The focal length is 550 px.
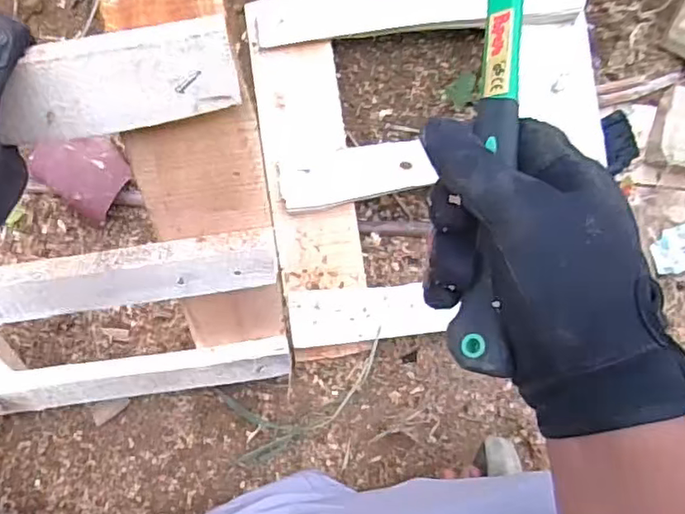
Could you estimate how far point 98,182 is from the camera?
1.896ft

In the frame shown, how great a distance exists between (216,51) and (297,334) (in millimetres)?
337

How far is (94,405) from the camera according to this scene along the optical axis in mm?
558

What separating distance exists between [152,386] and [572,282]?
42.8 cm

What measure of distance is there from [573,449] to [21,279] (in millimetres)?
373

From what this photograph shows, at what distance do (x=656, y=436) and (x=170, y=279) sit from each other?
324mm

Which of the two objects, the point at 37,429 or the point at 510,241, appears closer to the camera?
the point at 510,241

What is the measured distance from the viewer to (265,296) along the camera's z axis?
1.609ft

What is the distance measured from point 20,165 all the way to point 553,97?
528mm

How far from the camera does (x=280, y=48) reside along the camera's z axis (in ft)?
1.984

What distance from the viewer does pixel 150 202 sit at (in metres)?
0.386

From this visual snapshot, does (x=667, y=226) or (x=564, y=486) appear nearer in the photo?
(x=564, y=486)

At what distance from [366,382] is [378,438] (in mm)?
60

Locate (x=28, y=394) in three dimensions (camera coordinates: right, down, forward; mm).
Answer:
(-303, 133, 505)

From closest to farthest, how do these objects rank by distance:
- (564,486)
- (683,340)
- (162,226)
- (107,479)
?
(564,486)
(162,226)
(107,479)
(683,340)

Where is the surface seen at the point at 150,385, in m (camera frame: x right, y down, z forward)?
(-0.191, 0.128, 0.532)

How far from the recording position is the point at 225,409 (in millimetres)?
571

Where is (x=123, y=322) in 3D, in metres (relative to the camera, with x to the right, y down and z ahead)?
(-0.240, 0.072, 0.583)

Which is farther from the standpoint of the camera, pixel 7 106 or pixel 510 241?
pixel 7 106

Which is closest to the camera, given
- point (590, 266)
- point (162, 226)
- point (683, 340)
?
point (590, 266)

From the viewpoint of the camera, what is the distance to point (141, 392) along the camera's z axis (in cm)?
53.3

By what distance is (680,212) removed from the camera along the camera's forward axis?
67.9 cm

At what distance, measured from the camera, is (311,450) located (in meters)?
0.564
